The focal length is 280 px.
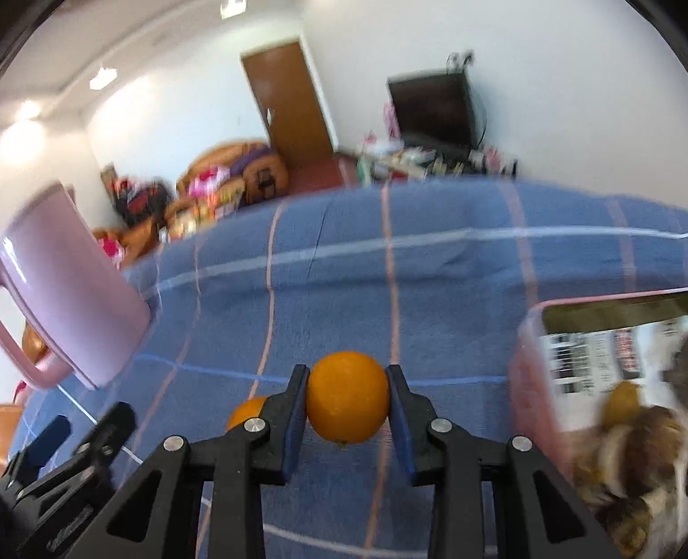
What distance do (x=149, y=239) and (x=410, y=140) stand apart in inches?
105.50

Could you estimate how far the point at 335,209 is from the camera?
0.20 metres

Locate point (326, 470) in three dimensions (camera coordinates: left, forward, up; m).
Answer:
(0.009, 0.113, -0.095)

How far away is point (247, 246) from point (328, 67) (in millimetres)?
3627

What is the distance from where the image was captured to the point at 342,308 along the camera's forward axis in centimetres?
18.5

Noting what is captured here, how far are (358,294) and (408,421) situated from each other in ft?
0.37

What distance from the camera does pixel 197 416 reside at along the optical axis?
15.3 cm

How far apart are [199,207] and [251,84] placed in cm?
256.8

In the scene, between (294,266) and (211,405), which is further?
(294,266)

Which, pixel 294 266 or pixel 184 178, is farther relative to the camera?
pixel 184 178

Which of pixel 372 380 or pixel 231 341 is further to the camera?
pixel 231 341

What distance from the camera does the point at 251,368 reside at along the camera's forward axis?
178mm

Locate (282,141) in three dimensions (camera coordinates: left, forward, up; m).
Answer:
(0.896, 3.624, 2.046)

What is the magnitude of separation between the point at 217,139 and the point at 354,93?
206.4 cm

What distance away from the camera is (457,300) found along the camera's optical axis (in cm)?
16.1

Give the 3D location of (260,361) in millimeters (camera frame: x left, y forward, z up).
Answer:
(59, 181, -57)

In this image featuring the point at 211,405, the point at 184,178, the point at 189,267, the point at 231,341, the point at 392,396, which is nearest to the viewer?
the point at 392,396

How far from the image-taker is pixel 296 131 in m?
3.61

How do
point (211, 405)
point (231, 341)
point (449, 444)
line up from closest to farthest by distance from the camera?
point (449, 444)
point (211, 405)
point (231, 341)

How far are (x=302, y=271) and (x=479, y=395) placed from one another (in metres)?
0.14

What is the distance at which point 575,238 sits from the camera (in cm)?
13.6

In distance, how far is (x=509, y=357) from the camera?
0.13 m

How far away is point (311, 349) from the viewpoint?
0.579 feet
